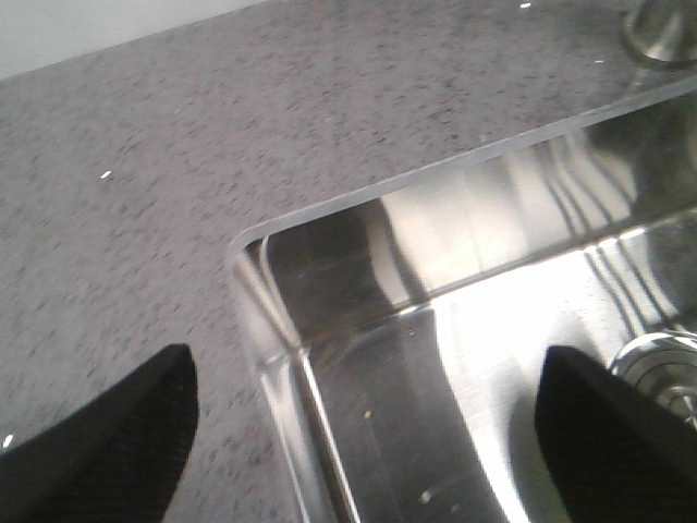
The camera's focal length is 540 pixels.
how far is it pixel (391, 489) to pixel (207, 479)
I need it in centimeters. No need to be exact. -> Just about 21 cm.
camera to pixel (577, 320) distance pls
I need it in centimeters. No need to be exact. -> About 48 cm from the camera.
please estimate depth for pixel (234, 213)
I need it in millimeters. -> Somewhere near 307 mm.
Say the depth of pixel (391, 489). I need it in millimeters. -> Looks like 408 mm.
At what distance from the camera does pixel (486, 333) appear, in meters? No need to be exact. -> That's 0.47 m.
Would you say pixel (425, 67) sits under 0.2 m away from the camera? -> nope
